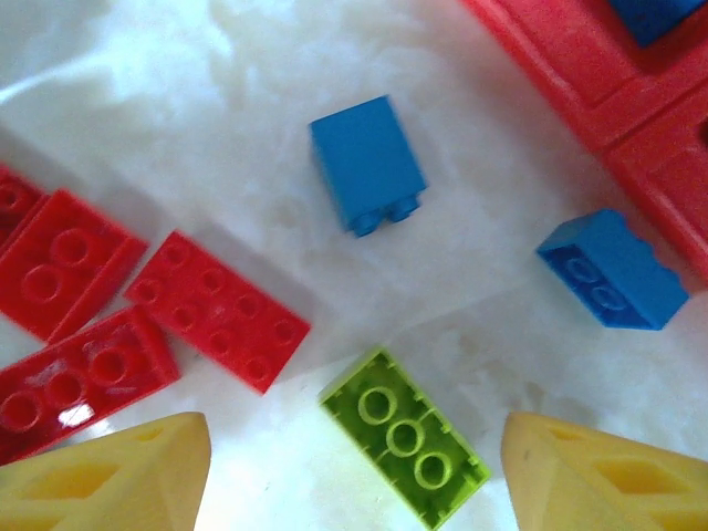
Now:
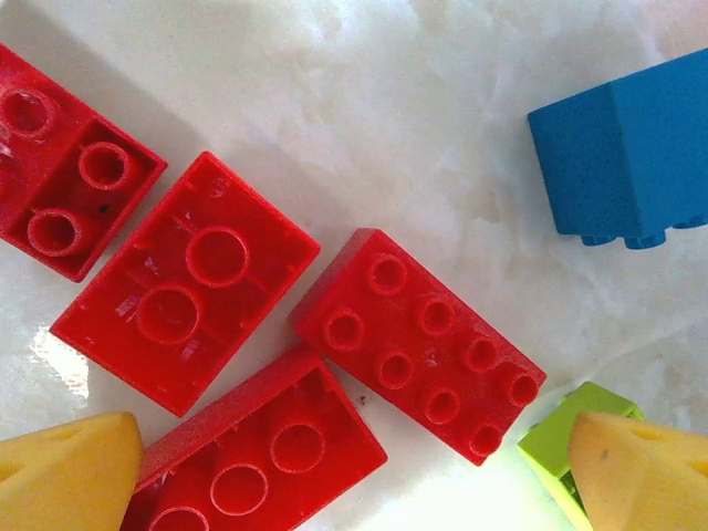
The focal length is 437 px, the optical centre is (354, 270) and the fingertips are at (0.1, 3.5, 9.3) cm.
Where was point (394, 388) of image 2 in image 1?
[183, 330]
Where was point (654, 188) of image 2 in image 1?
[349, 185]
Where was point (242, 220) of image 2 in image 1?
[86, 226]
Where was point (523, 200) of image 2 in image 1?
[312, 211]
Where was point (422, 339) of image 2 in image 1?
[202, 297]
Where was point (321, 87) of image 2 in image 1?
[163, 149]
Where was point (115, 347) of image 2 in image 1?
[11, 304]
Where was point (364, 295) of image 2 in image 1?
[159, 269]
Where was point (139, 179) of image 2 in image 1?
[30, 205]
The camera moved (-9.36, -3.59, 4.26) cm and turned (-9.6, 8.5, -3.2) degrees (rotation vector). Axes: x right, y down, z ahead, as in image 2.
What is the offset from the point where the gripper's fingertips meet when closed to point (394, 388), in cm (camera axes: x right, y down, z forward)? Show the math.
Match in image 1: (183, 330)
Lens distortion: small
Corrected for the turn = (183, 330) rotated by (9.6, -8.5, 3.2) degrees = (103, 246)
Shift in x = 103 − 394 = -291 px
Pixels from centre = 103 − 354 = -251 px
Depth = (focal length × move right − pixels from centre × move ahead) / shift = (437 × (-9.36) − (-251) × 4.26) / (-291) = (-4090.32 − (-1069.26)) / (-291) = -3021.06 / (-291) = 10.4 cm
Right of the camera = (x − centre x) × depth / focal length = (394 − 354) × 10.4 / 437 = 1.0 cm
Down from the camera = (y − centre y) × depth / focal length = (388 − 270) × 10.4 / 437 = 2.8 cm
Offset = (right, down, depth) − fingertips = (1.0, 2.8, 10.4) − (0.1, 3.5, 9.3) = (0.9, -0.7, 1.1) cm
Between the fingers? maybe
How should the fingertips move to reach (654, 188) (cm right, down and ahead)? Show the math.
Match in image 1: (349, 185)
Lens distortion: small
Corrected for the turn = (349, 185) rotated by (9.6, -8.5, 3.2) degrees = (289, 102)
Shift in x = 289 − 654 = -365 px
Pixels from centre = 289 − 354 = -65 px
Depth = (focal length × move right − pixels from centre × move ahead) / shift = (437 × (-9.36) − (-65) × 4.26) / (-365) = (-4090.32 − (-276.9)) / (-365) = -3813.42 / (-365) = 10.4 cm
Right of the camera = (x − centre x) × depth / focal length = (654 − 354) × 10.4 / 437 = 7.1 cm
Down from the camera = (y − centre y) × depth / focal length = (188 − 270) × 10.4 / 437 = -2.0 cm
Offset = (right, down, depth) − fingertips = (7.1, -2.0, 10.4) − (0.1, 3.5, 9.3) = (7.0, -5.5, 1.1) cm
Between the fingers? no
